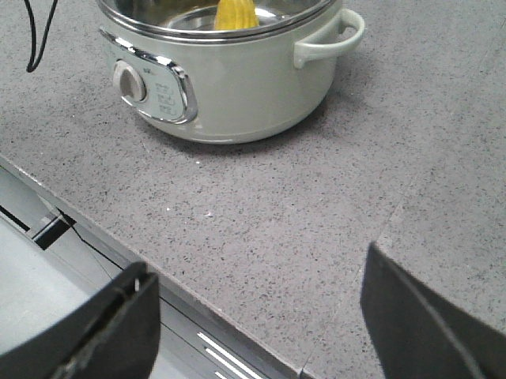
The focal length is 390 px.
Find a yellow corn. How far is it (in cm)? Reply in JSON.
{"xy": [234, 13], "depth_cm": 41.6}
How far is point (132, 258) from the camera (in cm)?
36.0
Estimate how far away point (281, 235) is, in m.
0.352
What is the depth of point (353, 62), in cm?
50.6
